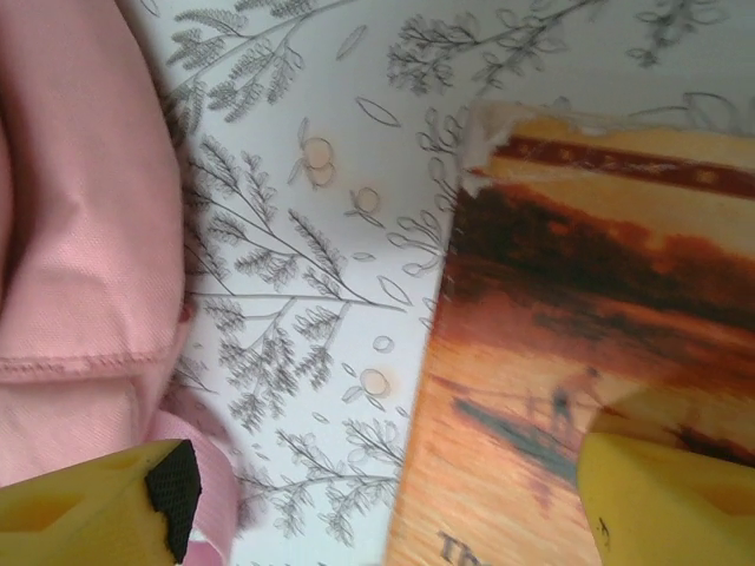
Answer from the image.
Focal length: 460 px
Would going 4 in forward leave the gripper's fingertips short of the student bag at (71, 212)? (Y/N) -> N
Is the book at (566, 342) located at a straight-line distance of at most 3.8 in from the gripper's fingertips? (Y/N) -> Y
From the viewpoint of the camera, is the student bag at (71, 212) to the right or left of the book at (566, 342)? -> left
